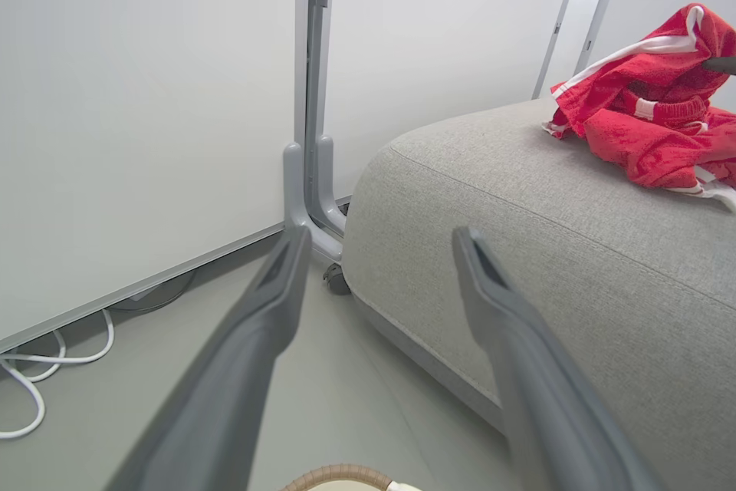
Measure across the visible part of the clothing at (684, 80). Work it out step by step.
Physical size ≈ 17.1 cm
Edges: (628, 177), (721, 17)
Apparent size = √((721 − 628)² + (177 − 17)²) = 185 px
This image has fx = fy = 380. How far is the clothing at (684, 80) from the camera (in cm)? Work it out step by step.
Depth = focal length × physical size ÷ apparent size = 380 × 17.1 ÷ 185 = 35.1 cm
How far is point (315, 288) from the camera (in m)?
0.72
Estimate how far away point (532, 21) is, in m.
1.19
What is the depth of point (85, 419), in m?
0.46
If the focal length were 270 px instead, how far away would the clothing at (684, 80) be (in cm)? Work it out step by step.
Depth = focal length × physical size ÷ apparent size = 270 × 17.1 ÷ 185 = 25.0 cm
